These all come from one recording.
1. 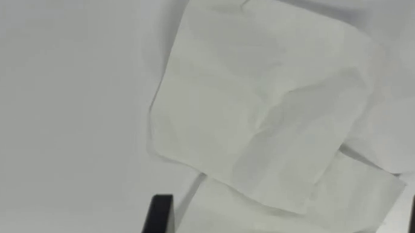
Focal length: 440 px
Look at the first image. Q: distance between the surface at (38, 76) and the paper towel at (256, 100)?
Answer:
~0.140 m
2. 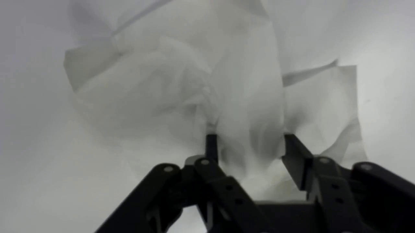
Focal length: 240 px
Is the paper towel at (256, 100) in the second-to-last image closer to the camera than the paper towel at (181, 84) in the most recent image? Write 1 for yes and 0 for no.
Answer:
0
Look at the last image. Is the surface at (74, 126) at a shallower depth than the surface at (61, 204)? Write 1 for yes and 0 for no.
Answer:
1
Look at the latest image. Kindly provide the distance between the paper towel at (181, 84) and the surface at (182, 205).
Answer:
~0.076 m
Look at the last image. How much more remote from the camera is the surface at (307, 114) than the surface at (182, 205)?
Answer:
~0.042 m
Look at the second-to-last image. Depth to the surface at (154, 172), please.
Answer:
~0.298 m
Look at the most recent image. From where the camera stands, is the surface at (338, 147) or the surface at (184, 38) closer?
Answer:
the surface at (184, 38)
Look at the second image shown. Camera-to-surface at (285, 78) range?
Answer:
~0.153 m
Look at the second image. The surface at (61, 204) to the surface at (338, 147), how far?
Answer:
~0.216 m
